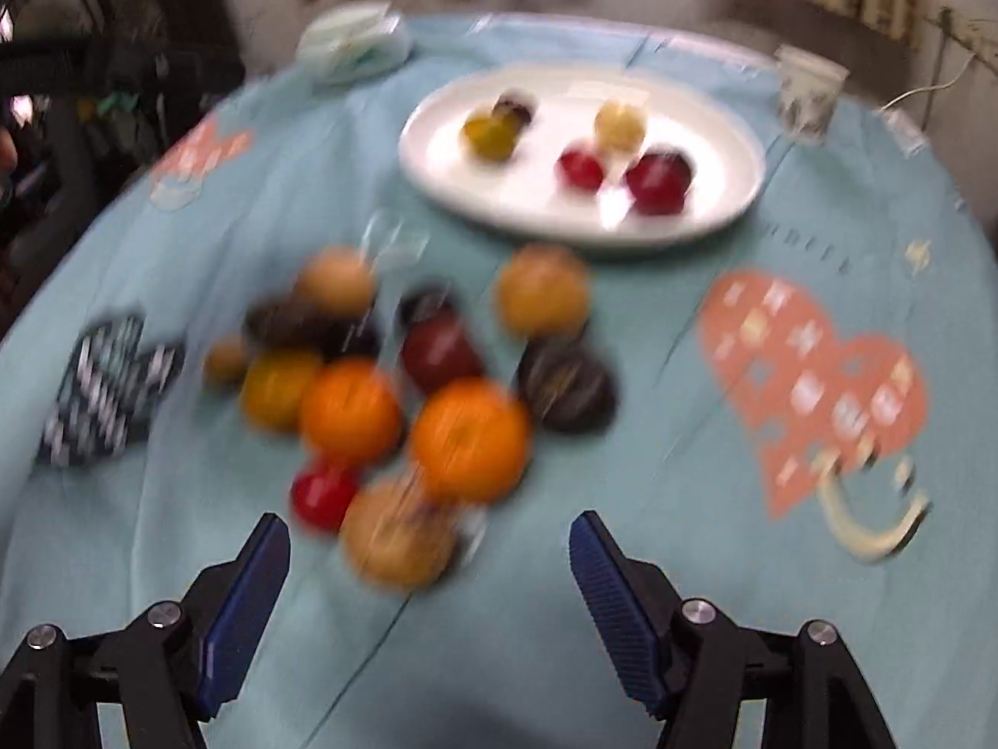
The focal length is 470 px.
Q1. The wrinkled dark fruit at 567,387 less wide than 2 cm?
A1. No

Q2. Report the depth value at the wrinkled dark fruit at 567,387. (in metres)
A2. In camera coordinates, the wrinkled dark fruit at 567,387 has a depth of 0.183 m.

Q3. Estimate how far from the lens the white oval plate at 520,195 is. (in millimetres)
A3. The white oval plate at 520,195 sits 273 mm from the camera.

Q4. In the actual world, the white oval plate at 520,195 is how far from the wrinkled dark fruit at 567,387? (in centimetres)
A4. The vector from the white oval plate at 520,195 to the wrinkled dark fruit at 567,387 has a length of 15.3 cm.

